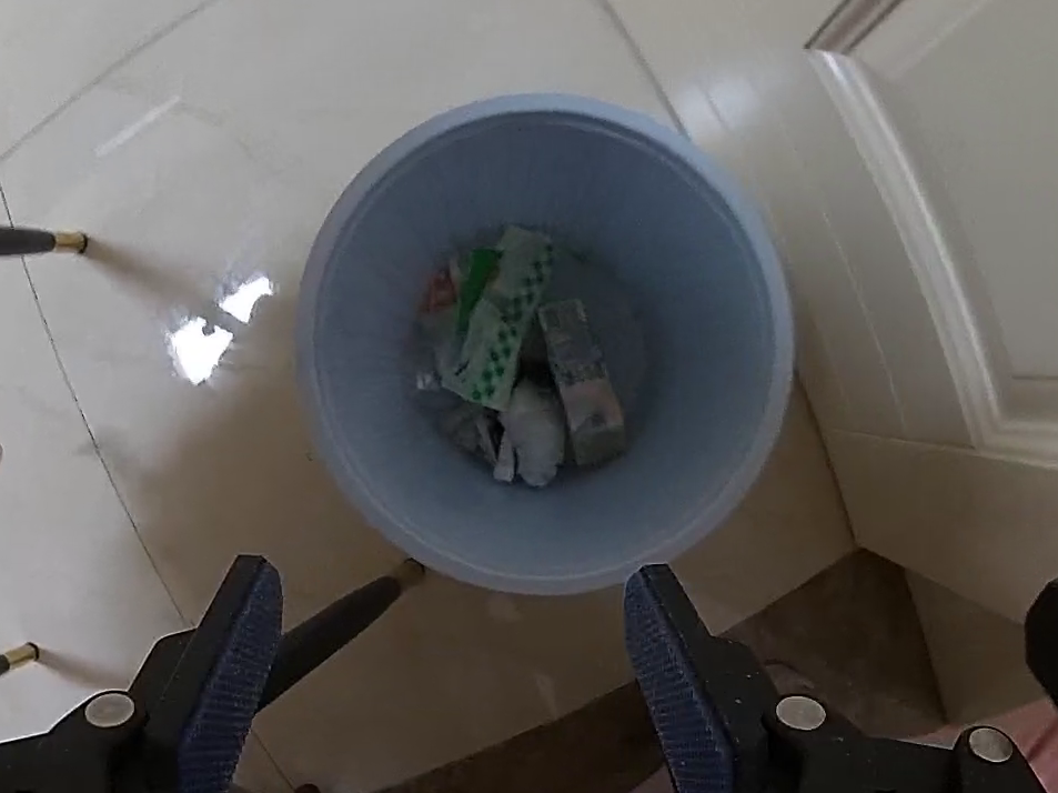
width check, the light blue trash bin vs 20in: is it wider
(A) Yes
(B) No
B
